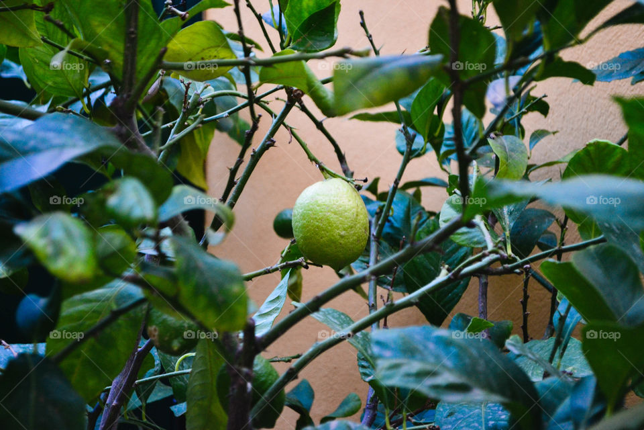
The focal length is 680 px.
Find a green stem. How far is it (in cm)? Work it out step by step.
Pixel: (257, 61)
Endpoints: (162, 66), (353, 52)
Span in the image = sqrt((353 - 162)^2 + (66 - 52)^2) = 192 px
True span: about 12.6 cm
Distance from the camera = focal length * true span / span in the image = 680 * 12.6 / 192 = 44.6 cm
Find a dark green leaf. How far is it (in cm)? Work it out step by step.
Pixel: (102, 345)
Endpoints: (78, 390), (117, 281)
Span in the image = sqrt((117 - 78)^2 + (390 - 281)^2) = 116 px
True span: about 8.1 cm
Distance from the camera = focal length * true span / span in the image = 680 * 8.1 / 116 = 47.5 cm
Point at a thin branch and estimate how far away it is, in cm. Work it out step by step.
Pixel: (363, 325)
Endpoints: (251, 412), (496, 254)
Span in the image = sqrt((496 - 251)^2 + (412 - 254)^2) = 292 px
True span: about 19.5 cm
Distance from the camera = focal length * true span / span in the image = 680 * 19.5 / 292 = 45.4 cm
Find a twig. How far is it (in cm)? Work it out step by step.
Pixel: (357, 280)
Endpoints: (256, 342), (461, 222)
Span in the image = sqrt((461 - 256)^2 + (342 - 222)^2) = 238 px
True span: about 14.2 cm
Distance from the camera = focal length * true span / span in the image = 680 * 14.2 / 238 = 40.6 cm
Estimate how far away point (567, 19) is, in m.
0.400
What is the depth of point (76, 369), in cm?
47.3
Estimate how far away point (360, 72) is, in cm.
36.9
